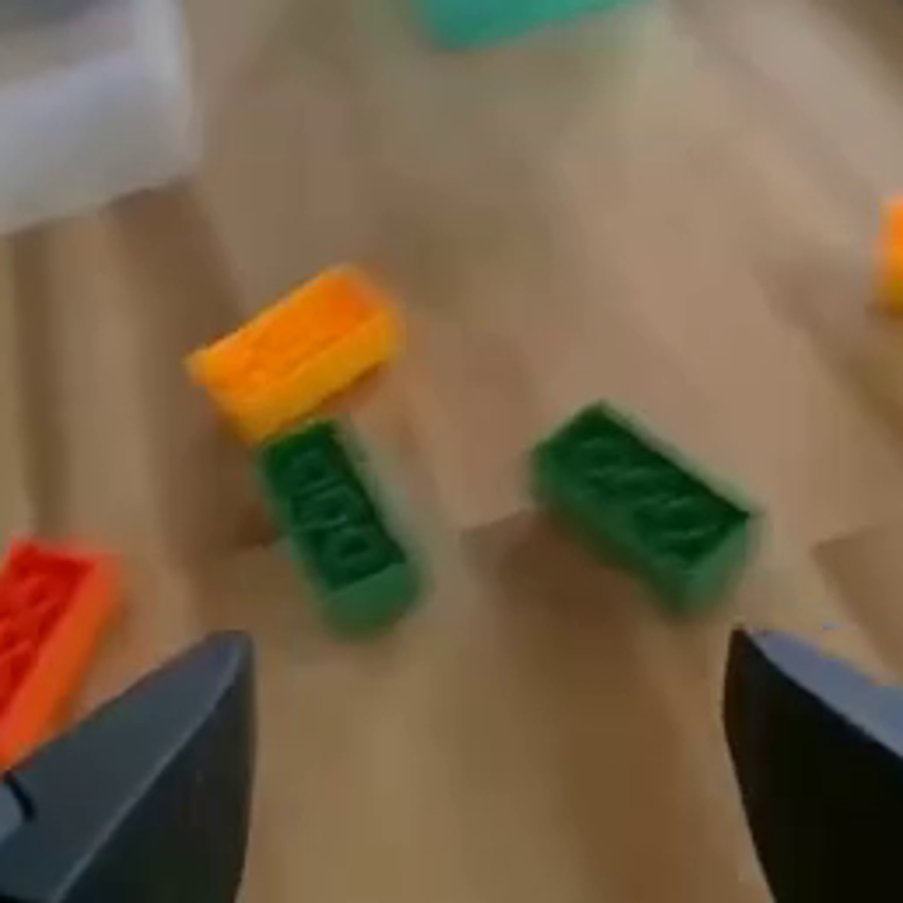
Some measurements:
Suppose the green block at x=621, y=488 is pushed on its left side, camera view. Does it slide toward the orange-yellow block at x=316, y=341?
A. no
B. yes
Answer: A. no
To move the orange-yellow block at x=316, y=341 onto the spot of the green block at x=621, y=488 by the shortest path, which way does it go in the image, left or right?
A. left
B. right
Answer: B. right
